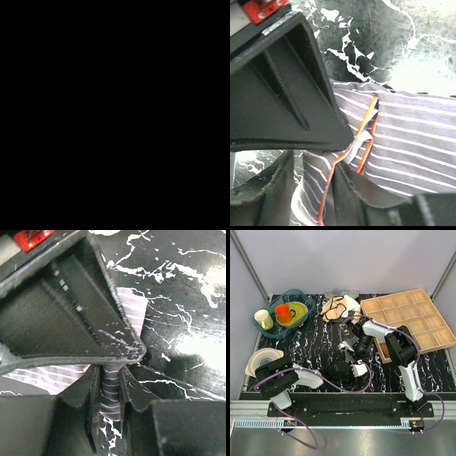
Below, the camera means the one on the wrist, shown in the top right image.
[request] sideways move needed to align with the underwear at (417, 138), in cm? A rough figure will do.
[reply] Right: 7cm.
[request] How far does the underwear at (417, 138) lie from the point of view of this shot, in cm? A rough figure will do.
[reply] 13cm.
